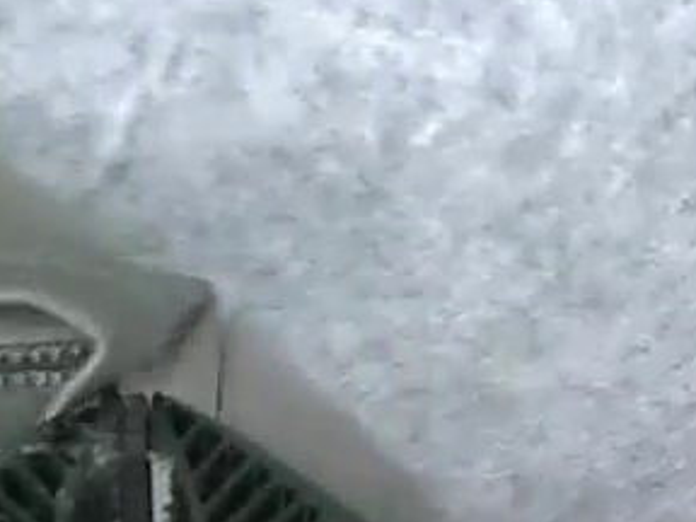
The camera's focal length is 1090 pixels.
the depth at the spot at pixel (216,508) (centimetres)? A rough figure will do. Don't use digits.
Eleven centimetres
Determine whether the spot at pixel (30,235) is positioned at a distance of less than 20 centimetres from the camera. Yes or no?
Yes
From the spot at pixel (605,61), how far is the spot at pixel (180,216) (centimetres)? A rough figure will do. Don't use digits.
Six centimetres
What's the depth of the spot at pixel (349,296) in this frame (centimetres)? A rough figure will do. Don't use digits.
Sixteen centimetres
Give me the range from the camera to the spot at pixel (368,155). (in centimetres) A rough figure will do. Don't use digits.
Sixteen centimetres
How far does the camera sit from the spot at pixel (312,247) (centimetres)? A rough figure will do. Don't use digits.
Sixteen centimetres
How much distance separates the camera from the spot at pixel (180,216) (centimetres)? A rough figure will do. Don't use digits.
Fifteen centimetres
